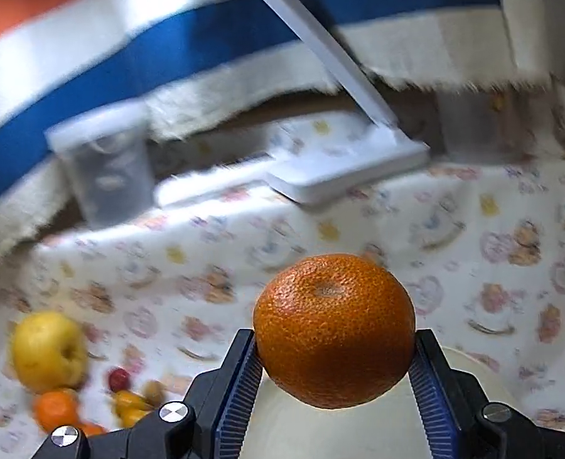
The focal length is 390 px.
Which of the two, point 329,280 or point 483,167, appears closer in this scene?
point 329,280

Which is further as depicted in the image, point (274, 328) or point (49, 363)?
point (49, 363)

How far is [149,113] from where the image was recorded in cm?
34.8

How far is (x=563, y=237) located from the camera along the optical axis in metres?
0.26

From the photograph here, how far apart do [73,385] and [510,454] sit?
39.4 cm

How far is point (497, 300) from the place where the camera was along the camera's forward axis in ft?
0.89

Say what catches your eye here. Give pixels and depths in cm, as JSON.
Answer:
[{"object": "loose fruit", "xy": [50, 349], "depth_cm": 30.7}, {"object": "large orange", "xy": [334, 331], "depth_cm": 9.6}]

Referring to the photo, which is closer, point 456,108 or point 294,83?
point 456,108

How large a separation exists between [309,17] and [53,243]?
321 mm

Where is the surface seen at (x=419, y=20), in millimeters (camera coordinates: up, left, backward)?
(139, -86, -215)

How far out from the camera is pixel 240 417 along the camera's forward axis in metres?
0.09

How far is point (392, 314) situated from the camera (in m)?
0.10

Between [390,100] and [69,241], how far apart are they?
35.4 centimetres

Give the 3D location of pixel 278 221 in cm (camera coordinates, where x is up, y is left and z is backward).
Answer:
(0.6, 0.3, -30.5)

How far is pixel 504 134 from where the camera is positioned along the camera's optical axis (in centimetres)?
27.2

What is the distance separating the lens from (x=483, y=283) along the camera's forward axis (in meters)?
0.28

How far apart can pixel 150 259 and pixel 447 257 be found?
10.05 inches

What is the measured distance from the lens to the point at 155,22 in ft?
0.97
